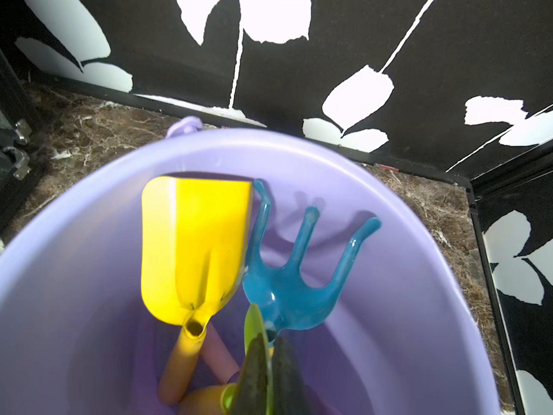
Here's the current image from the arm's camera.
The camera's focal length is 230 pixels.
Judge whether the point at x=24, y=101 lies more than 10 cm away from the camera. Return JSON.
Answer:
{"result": true}
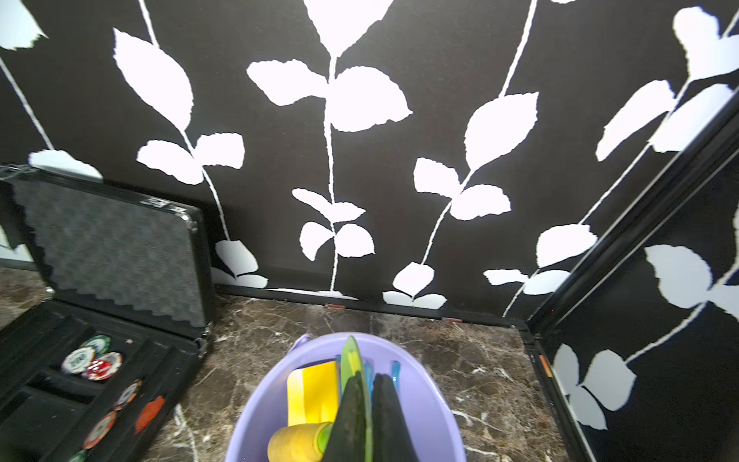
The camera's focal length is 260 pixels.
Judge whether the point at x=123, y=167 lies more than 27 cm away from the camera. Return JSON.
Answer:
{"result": true}
